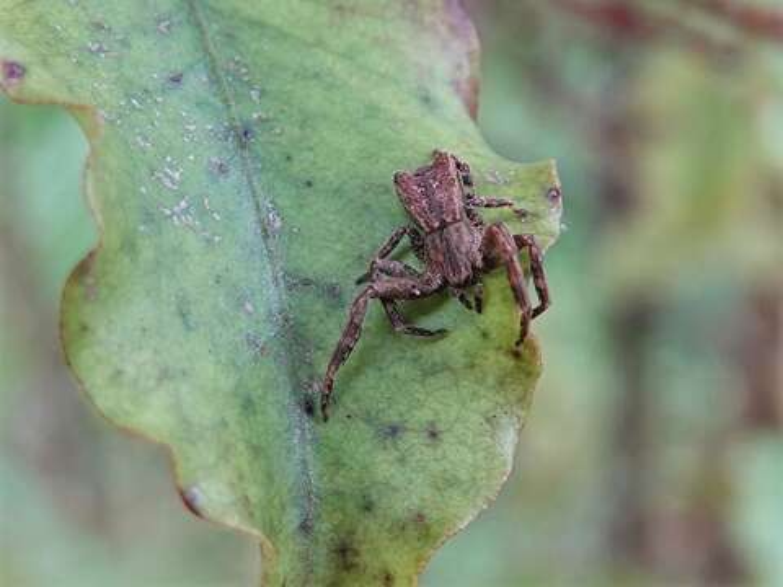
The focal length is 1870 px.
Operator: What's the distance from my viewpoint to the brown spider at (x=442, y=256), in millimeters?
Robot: Roughly 91 millimeters from the viewpoint.
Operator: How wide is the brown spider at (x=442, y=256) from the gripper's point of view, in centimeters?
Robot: Looks like 1.0 centimeters.
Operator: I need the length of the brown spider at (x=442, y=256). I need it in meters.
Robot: Somewhere around 0.015 meters.
